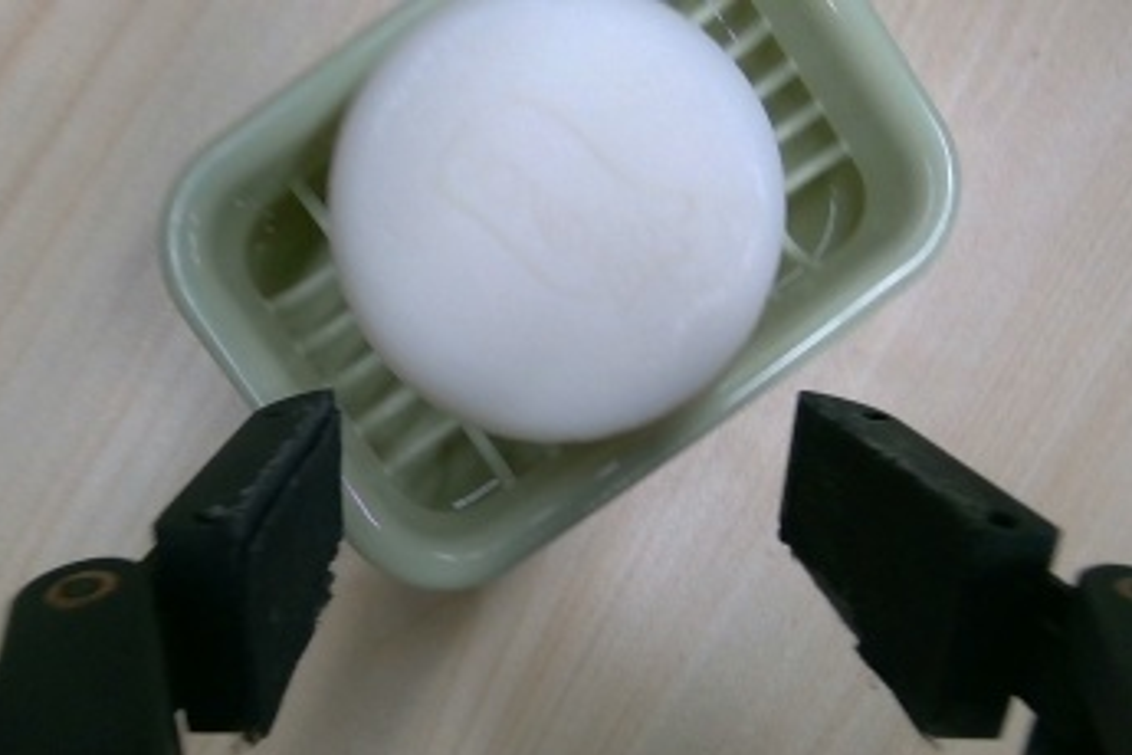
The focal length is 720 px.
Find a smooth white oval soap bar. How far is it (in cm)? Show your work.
Pixel: (556, 182)
Endpoints: (333, 221), (782, 221)
Size in the image = 782 - 333 = 449 px
Physical size: about 6.3 cm
Distance = focal length * physical size / size in the image = 720 * 6.3 / 449 = 10.1 cm
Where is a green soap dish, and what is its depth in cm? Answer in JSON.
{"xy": [247, 192], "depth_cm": 11.8}
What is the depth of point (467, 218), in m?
0.097
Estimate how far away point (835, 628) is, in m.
0.156
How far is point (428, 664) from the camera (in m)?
0.151
